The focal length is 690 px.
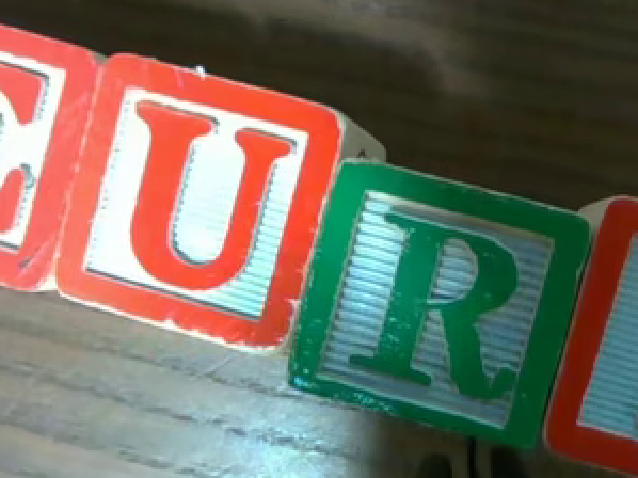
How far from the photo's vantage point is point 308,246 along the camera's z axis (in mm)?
81

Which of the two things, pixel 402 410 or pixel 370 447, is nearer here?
pixel 402 410

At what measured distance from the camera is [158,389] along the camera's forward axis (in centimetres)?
11.9

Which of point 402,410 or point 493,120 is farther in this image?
point 493,120

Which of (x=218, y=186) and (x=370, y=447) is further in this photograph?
(x=370, y=447)

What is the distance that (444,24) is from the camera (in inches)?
4.19

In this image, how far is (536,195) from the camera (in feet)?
0.337

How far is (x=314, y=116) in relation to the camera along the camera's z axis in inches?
3.20

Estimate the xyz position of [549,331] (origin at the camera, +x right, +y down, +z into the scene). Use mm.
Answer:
(25, 10, 73)

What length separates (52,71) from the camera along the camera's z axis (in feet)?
0.297

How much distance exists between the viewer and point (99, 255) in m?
0.088

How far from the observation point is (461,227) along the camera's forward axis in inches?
3.01

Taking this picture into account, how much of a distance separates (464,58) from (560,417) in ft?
0.191

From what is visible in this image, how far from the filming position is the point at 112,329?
121mm

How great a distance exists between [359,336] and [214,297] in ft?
0.058

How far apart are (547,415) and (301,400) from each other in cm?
4.8

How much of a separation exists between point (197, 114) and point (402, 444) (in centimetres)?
5.9

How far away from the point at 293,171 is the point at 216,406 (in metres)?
0.051

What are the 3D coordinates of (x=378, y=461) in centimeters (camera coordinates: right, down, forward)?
(1.0, 3.5, 10.9)

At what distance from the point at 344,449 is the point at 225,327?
0.038 m

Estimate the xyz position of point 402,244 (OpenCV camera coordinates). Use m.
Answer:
(0.010, 0.001, 0.079)
